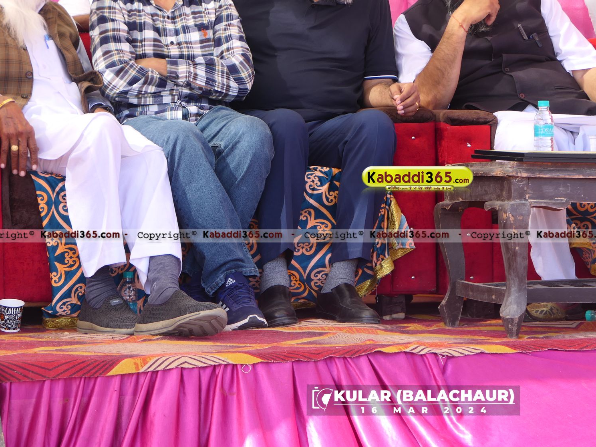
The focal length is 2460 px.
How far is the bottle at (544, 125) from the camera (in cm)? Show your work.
Endpoints: (544, 100), (544, 150)
True size: about 13.5 cm
Size in the image = 150 - 100 = 50 px
Depth = focal length * true size / size in the image = 2460 * 13.5 / 50 = 664.2 cm
